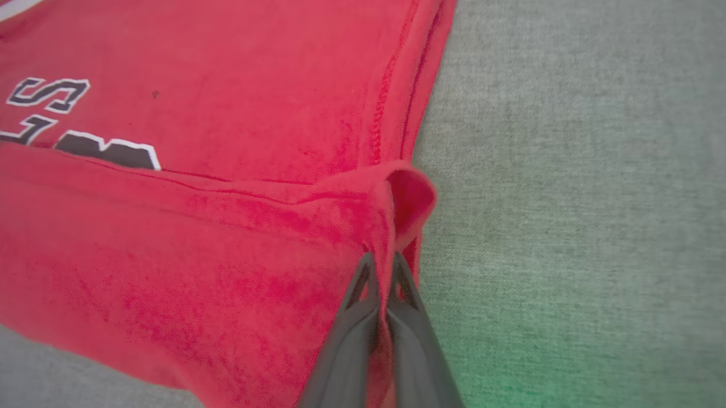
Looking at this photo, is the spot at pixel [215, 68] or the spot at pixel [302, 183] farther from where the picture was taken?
the spot at pixel [215, 68]
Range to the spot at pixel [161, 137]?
153 millimetres, roughly.
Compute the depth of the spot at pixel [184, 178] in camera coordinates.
Its depth is about 139 millimetres.
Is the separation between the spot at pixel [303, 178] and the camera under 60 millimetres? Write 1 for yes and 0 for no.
0
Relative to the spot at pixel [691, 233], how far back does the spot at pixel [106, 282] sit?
The spot at pixel [106, 282] sits 41 millimetres further back.
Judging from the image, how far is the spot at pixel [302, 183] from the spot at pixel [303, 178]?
That's roughly 2 millimetres.
